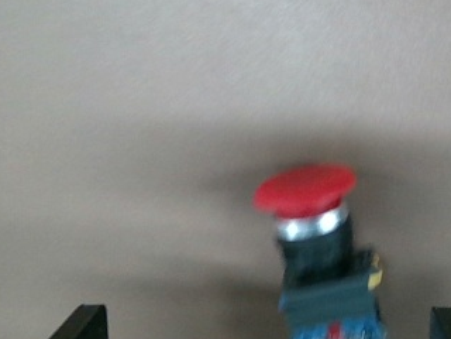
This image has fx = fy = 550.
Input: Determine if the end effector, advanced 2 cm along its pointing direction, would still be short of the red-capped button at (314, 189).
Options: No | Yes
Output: Yes
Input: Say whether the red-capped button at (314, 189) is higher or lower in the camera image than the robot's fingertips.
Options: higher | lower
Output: higher
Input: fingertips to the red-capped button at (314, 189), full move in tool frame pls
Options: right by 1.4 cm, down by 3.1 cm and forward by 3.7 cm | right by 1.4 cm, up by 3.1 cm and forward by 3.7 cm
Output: right by 1.4 cm, up by 3.1 cm and forward by 3.7 cm
